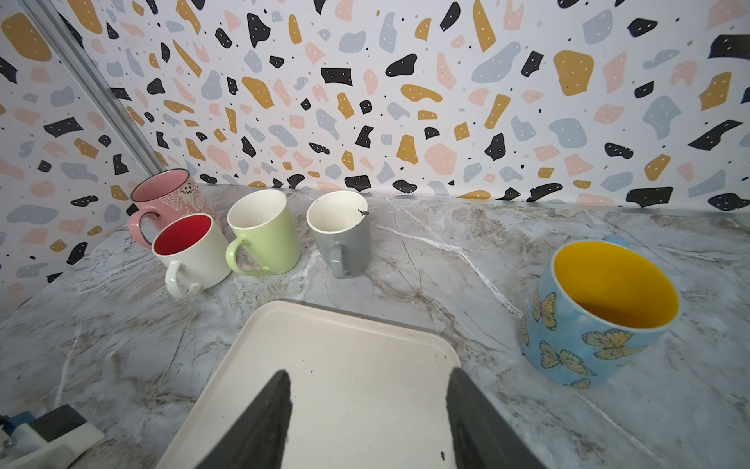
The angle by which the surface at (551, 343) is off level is 90 deg.
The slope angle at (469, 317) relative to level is 0 deg.
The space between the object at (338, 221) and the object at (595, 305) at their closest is 18.6 cm.
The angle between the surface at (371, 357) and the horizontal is 0 deg.
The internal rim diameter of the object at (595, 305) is 7.9 cm.
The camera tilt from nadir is 47 deg.
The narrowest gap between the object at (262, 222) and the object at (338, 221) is 3.0 cm.
